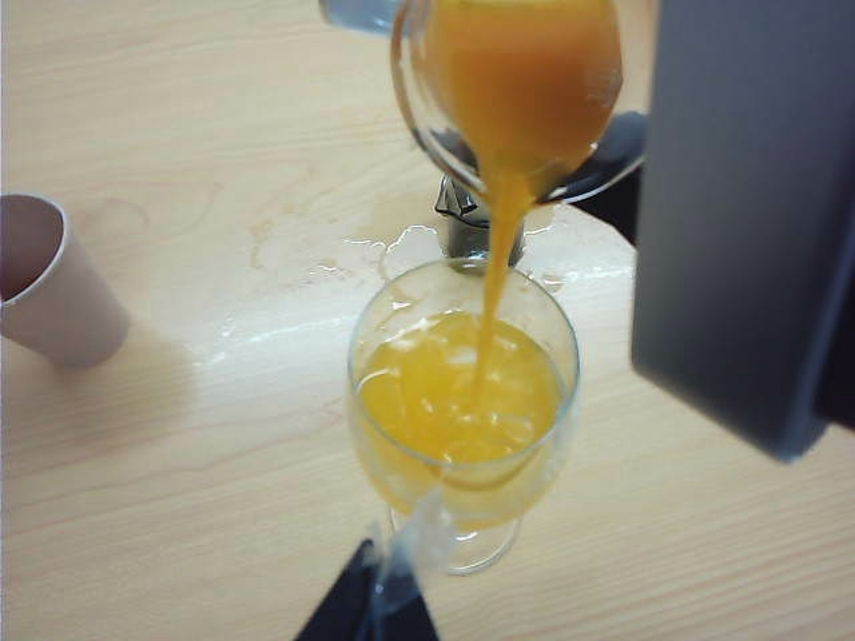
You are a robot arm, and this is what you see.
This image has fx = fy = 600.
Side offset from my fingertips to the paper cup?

left: 193 mm

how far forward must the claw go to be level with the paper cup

219 mm

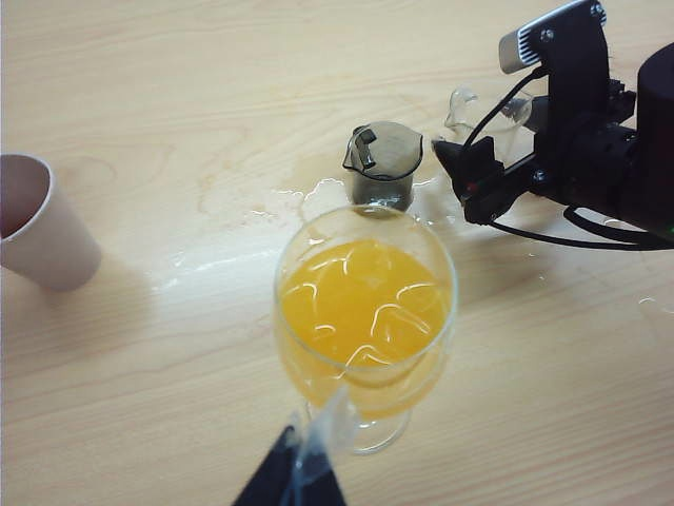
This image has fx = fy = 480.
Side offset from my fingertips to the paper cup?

left: 192 mm

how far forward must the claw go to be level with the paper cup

220 mm

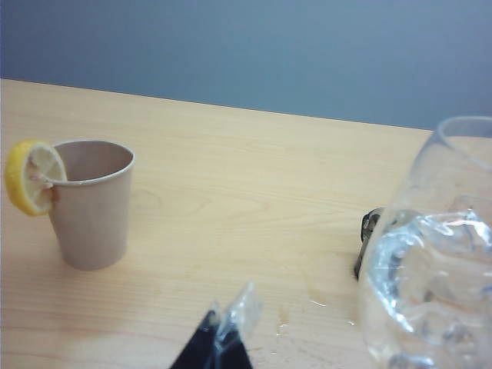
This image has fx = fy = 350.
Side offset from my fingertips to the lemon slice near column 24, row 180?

left: 139 mm

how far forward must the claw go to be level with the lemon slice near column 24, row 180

133 mm

